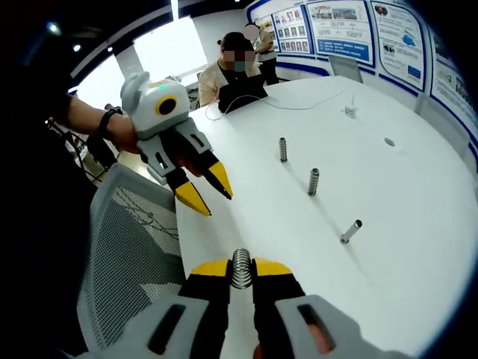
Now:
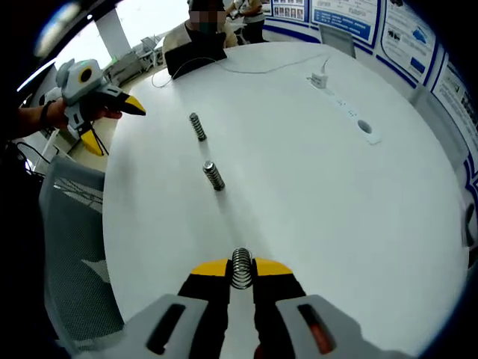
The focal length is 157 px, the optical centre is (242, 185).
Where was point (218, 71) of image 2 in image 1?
[264, 107]
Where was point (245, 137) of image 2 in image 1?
[316, 158]
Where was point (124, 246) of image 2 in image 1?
[217, 257]
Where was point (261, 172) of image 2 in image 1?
[336, 181]
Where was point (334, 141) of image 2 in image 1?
[373, 156]
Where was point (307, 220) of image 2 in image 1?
[373, 208]
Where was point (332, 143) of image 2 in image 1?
[373, 157]
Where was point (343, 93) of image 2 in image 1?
[368, 119]
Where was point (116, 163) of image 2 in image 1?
hidden
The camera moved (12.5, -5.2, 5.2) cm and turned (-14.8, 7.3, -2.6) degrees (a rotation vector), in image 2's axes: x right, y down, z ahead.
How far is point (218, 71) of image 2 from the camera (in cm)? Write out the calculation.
In image 1: (264, 107)
Lens distortion: too large to triangulate
Depth: about 40.6 cm
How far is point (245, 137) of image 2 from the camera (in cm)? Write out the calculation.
In image 1: (316, 158)
Lens distortion: too large to triangulate
Depth: about 26.2 cm
